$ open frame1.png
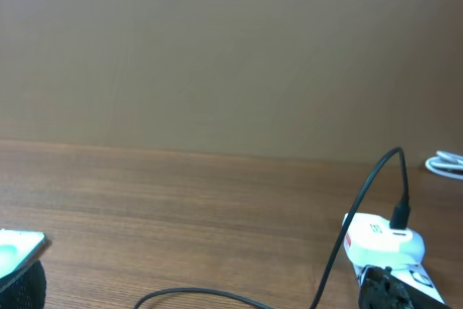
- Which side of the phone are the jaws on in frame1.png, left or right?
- Right.
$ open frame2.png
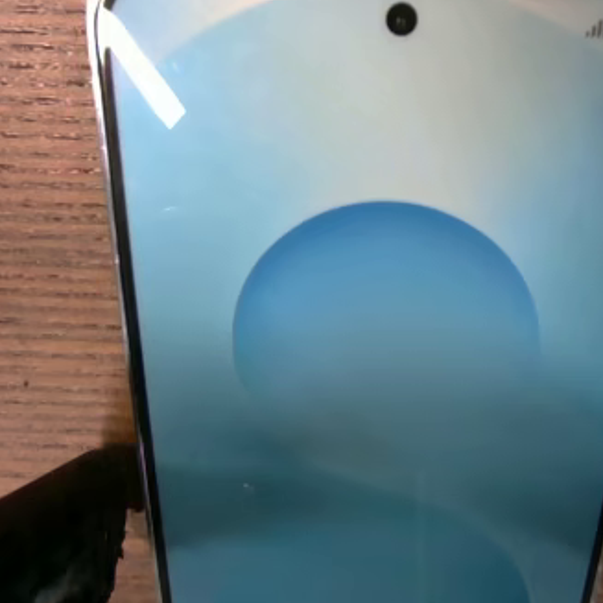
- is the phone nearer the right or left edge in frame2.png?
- Right.
